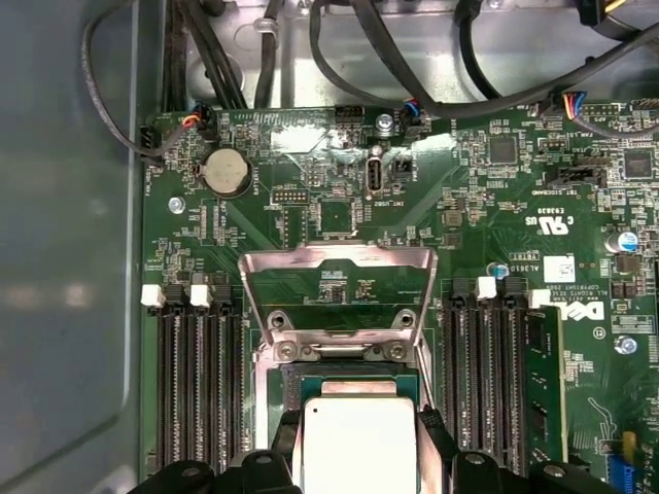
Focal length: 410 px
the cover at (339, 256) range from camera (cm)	18
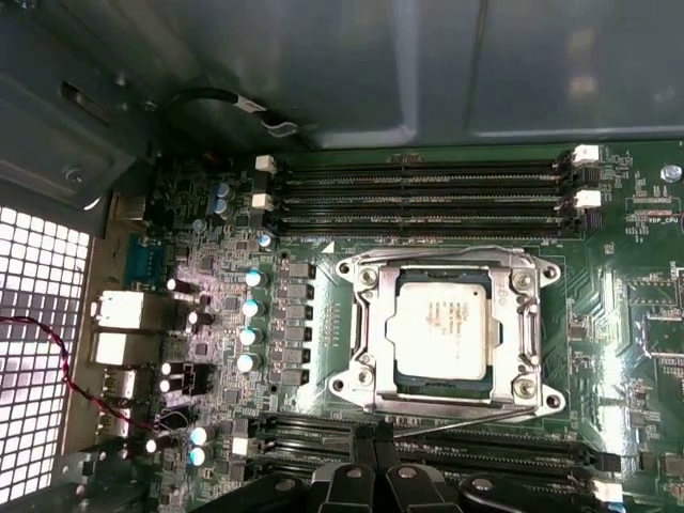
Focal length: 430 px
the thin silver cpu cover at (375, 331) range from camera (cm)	19
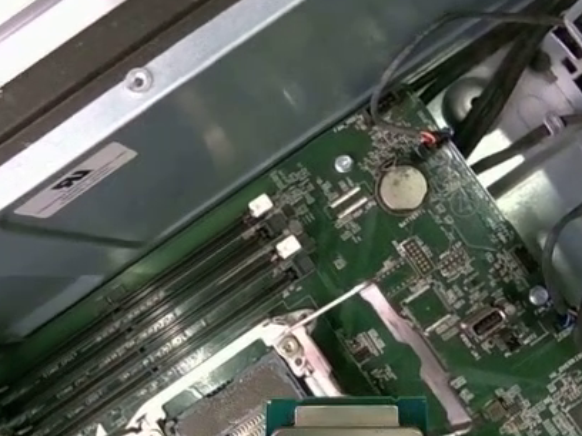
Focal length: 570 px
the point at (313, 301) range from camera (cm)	24
